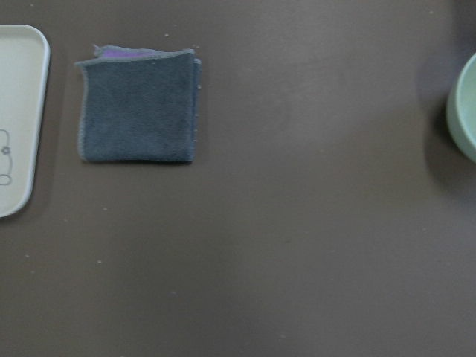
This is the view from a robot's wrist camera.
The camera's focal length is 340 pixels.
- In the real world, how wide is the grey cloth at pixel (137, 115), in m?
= 0.125
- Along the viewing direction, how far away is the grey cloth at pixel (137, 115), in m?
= 0.375
